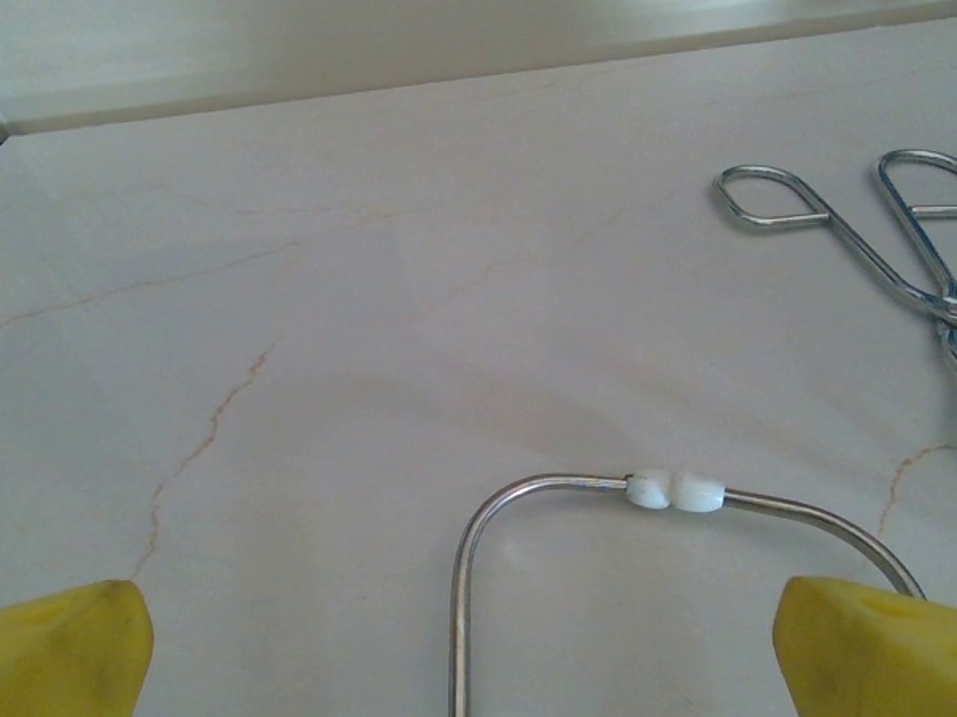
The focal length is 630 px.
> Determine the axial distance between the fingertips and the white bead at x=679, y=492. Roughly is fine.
70 mm from the fingertips.
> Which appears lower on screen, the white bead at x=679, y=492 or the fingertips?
The fingertips are lower in the photo.
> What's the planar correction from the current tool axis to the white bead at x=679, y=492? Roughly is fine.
It's 60 mm to the right and 28 mm down in the gripper's frame.
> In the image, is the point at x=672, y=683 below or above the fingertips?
The point at x=672, y=683 appears below the fingertips in the image.
